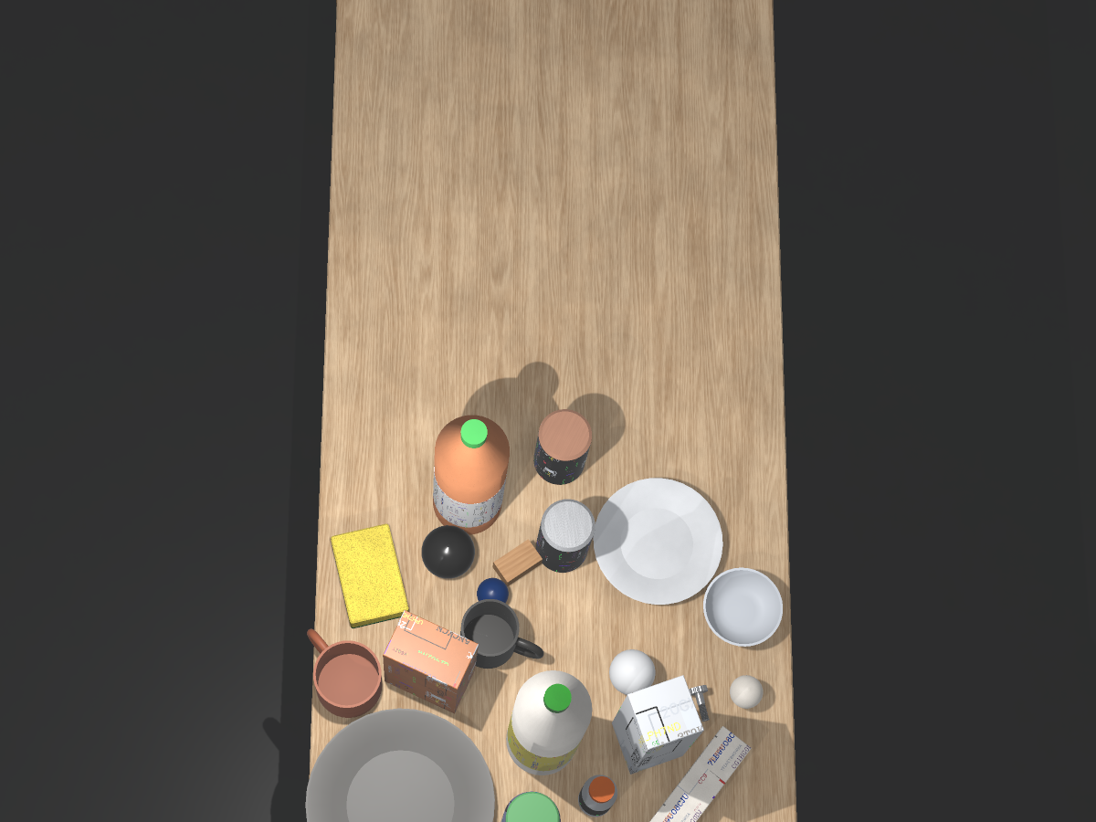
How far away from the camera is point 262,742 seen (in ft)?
11.716

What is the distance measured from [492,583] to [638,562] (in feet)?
0.631

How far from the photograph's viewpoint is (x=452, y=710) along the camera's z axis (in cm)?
267.9

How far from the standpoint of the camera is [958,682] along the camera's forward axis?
3.669 m

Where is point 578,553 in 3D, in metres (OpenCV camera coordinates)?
(0.037, 0.174, 2.670)

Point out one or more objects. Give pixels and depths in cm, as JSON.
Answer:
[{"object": "can", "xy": [565, 535], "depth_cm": 264.7}, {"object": "block", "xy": [517, 563], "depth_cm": 273.0}]

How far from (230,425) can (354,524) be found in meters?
1.015

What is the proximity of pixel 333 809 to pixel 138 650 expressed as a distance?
1.046 metres

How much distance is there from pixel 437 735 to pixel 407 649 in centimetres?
18.3

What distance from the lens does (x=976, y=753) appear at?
11.928 feet

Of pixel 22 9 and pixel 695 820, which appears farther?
pixel 22 9

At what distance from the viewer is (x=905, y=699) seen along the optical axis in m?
3.655

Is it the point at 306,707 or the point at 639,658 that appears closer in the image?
the point at 639,658

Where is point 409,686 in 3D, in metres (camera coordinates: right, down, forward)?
(-0.168, 0.334, 2.656)

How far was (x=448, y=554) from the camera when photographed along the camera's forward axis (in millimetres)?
2690

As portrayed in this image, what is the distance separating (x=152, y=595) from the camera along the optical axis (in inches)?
142.95

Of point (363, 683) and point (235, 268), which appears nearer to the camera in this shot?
point (363, 683)

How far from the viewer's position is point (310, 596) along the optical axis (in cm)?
364.6
